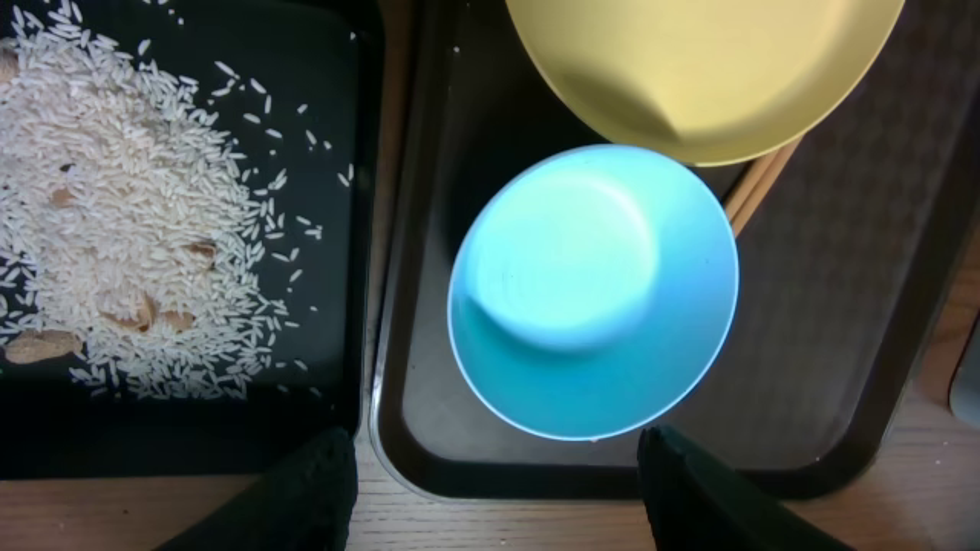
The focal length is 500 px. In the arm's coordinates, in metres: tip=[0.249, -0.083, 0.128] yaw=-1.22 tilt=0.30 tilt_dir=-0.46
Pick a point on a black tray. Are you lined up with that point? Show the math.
Black tray: pixel (852, 238)
Going straight down, the gripper lands at: (424, 277)
Offset right in the image: about 0.230 m
Offset up in the image: about 0.012 m
Image right, in the arm's axes = (cos(yaw), sin(yaw)) = (cos(-1.22), sin(-1.22)) = (0.344, -0.939)
Image up, in the arm's axes = (-sin(yaw), cos(yaw)) = (0.939, 0.344)
Move = offset right * image right + offset up * image up = 0.230 * (0.344, -0.939) + 0.012 * (0.939, 0.344) = (0.090, -0.212) m
Goal = tip + move = (0.249, -0.083) + (0.090, -0.212) = (0.339, -0.295) m
Length of the move = sqrt(0.090^2 + (-0.212)^2) = 0.230 m
Lined up (within 0.02 m)? 0.230 >= 0.02, so no
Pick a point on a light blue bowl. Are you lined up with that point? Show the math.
Light blue bowl: pixel (593, 285)
Going straight down, the gripper lands at: (424, 277)
Offset right in the image: about 0.080 m
Offset up in the image: about -0.007 m
Image right, in the arm's axes = (cos(yaw), sin(yaw)) = (cos(-1.22), sin(-1.22)) = (0.344, -0.939)
Image up, in the arm's axes = (-sin(yaw), cos(yaw)) = (0.939, 0.344)
Move = offset right * image right + offset up * image up = 0.080 * (0.344, -0.939) + (-0.007) * (0.939, 0.344) = (0.021, -0.078) m
Goal = tip + move = (0.249, -0.083) + (0.021, -0.078) = (0.270, -0.161) m
Length of the move = sqrt(0.021^2 + (-0.078)^2) = 0.081 m
Lined up (within 0.02 m)? 0.081 >= 0.02, so no
